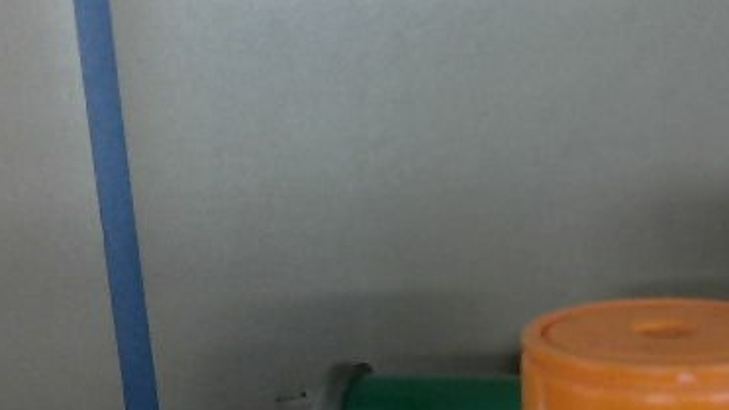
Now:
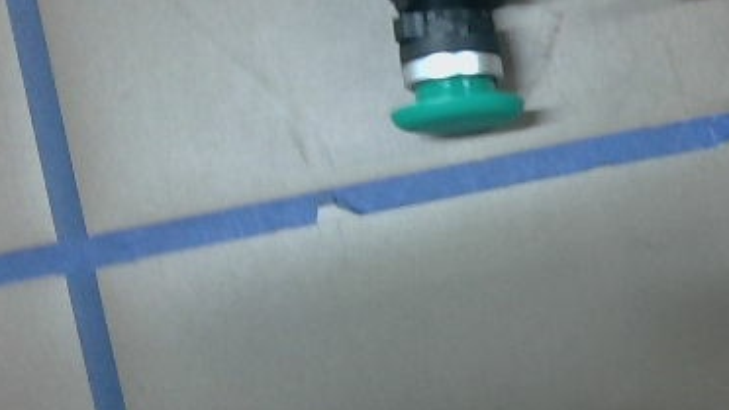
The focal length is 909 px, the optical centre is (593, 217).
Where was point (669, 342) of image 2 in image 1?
out of view
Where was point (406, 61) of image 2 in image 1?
out of view
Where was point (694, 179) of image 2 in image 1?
out of view
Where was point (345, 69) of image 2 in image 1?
out of view
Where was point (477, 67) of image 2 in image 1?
out of view
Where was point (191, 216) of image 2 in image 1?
out of view
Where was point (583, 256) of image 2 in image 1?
out of view
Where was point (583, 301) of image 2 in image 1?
[696, 42]
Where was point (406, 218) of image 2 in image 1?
out of view
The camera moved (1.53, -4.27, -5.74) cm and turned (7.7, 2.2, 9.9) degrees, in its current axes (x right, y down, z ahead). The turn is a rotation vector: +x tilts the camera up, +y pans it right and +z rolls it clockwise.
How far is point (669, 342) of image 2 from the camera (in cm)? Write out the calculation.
Match in image 1: out of view, so can't triangulate
Estimated depth ~ 28.9 cm
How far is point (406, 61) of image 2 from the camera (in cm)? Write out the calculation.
Match in image 1: out of view, so can't triangulate
Estimated depth ~ 25.9 cm
